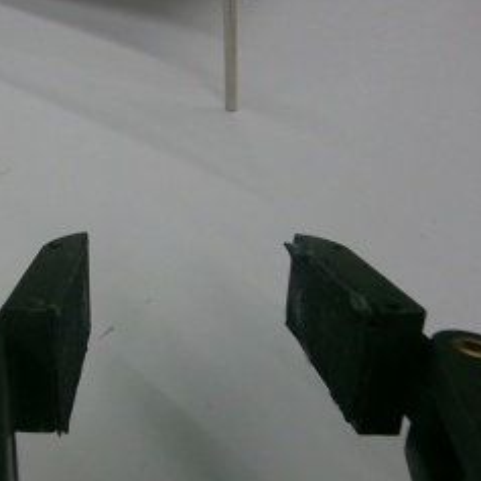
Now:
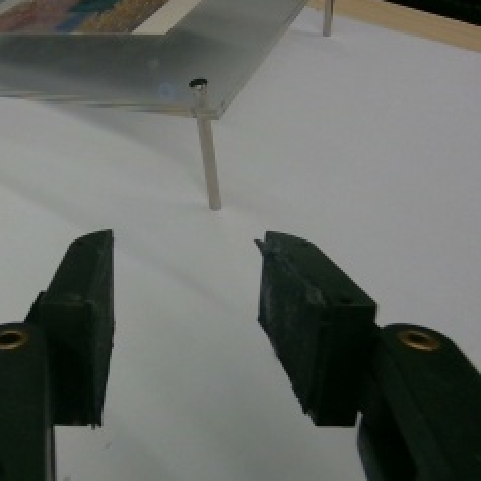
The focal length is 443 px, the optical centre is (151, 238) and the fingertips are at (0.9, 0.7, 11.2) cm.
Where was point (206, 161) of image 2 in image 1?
[227, 52]
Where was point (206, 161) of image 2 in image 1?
[227, 52]
